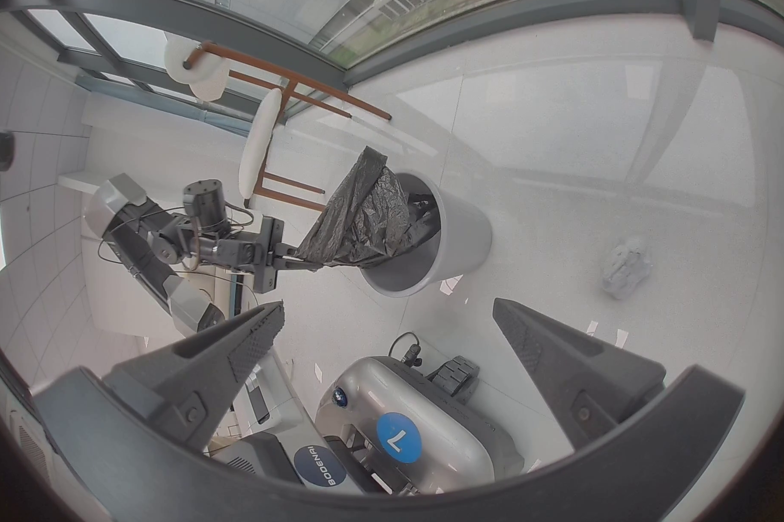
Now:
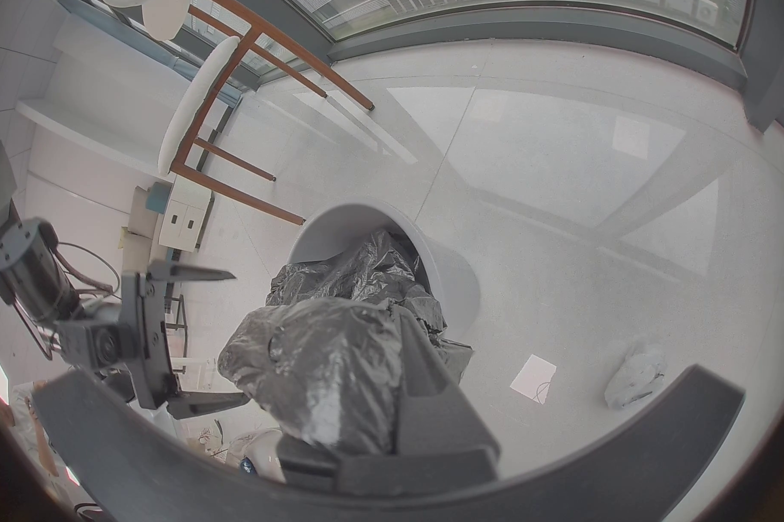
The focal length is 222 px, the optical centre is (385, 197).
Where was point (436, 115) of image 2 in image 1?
[437, 112]
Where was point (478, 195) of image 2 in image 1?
[477, 161]
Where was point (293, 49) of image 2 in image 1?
[322, 89]
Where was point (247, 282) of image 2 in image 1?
[316, 280]
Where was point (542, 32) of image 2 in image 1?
[501, 25]
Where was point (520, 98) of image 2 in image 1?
[494, 83]
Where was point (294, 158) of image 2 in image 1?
[337, 171]
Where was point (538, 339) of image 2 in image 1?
[541, 251]
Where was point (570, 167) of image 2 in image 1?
[537, 123]
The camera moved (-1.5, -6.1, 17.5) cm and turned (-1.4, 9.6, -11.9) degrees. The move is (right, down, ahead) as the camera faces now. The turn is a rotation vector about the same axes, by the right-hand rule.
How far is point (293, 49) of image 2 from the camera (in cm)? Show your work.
In image 1: (322, 89)
Lens distortion: too large to triangulate
Depth ≈ 45.4 cm
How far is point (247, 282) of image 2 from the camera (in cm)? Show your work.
In image 1: (316, 280)
Lens distortion: too large to triangulate
Depth ≈ 81.6 cm
